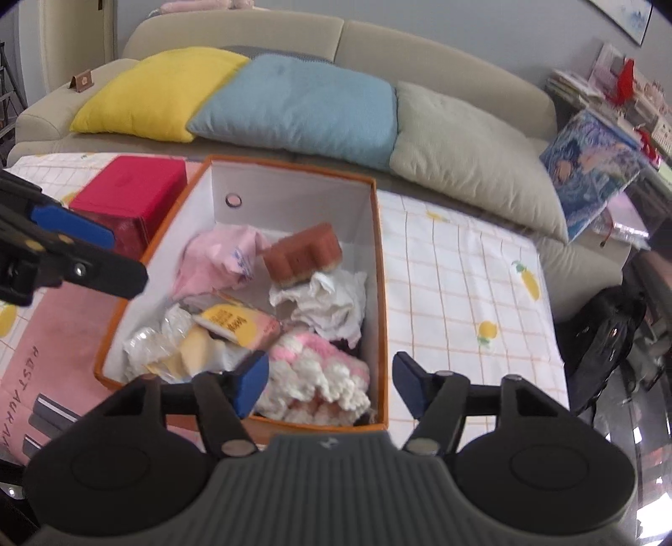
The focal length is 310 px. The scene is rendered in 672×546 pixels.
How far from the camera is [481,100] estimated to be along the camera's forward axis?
99.3 centimetres

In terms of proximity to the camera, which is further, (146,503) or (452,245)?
(452,245)

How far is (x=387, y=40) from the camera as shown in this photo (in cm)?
92.3

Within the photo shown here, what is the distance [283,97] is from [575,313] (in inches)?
38.66

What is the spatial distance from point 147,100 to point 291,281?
0.596 m

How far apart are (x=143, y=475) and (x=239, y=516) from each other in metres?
0.021

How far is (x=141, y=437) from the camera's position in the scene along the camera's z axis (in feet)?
0.174

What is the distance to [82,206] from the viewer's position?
0.872 ft

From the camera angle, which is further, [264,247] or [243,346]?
[264,247]

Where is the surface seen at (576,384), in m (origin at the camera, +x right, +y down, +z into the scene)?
(0.695, 0.290, 0.661)

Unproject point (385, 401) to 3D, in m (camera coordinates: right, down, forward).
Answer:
(0.037, 0.082, 0.205)

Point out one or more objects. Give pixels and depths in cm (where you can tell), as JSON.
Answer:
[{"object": "box", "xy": [380, 294], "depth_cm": 27.4}, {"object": "yarn", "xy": [319, 378]}]

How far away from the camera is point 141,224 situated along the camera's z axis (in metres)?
0.283

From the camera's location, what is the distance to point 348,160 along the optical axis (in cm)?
59.3

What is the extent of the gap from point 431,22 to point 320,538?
150.8 centimetres

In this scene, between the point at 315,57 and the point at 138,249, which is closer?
the point at 138,249

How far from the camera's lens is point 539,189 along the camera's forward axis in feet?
1.834

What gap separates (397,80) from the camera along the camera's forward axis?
990mm
